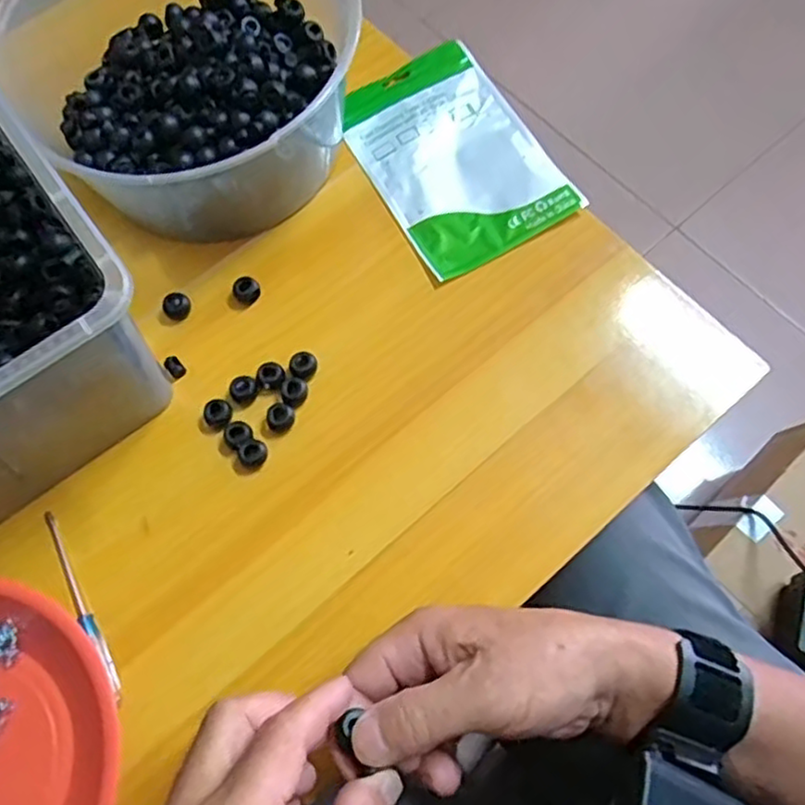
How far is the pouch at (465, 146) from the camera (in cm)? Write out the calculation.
Opposite edges: (395, 70), (513, 249)
Actual size ≈ 15.4 cm
Apparent size = √((513 - 395)² + (249 - 70)²) = 214 px
Focal length ≈ 670 px
Depth = focal length · actual size / apparent size = 670 · 15.4 / 214 = 48.2 cm
